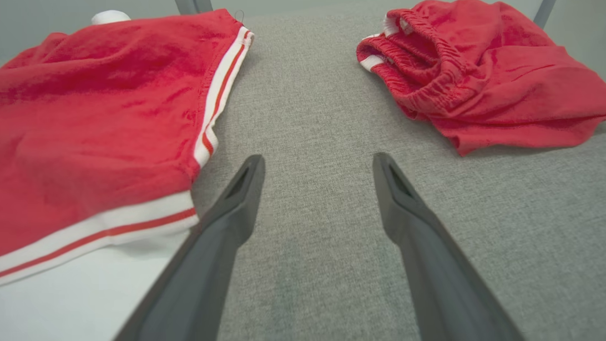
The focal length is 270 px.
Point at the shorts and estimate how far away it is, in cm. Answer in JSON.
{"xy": [485, 75], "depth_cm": 17.2}
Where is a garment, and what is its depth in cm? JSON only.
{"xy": [65, 125], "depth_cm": 19.6}
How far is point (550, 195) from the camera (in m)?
0.16
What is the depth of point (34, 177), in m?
0.15
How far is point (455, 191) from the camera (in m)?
0.16
